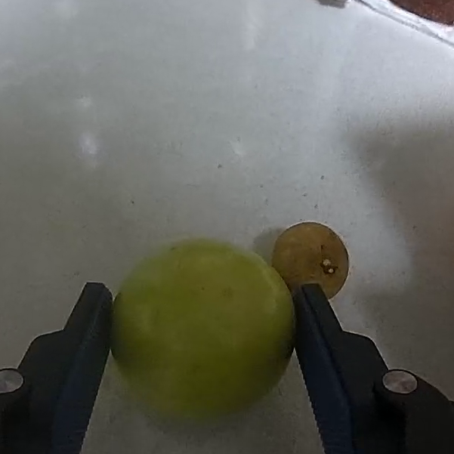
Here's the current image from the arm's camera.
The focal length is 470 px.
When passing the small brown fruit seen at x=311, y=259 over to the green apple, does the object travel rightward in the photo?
no

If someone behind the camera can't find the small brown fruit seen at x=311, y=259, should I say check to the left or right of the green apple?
right

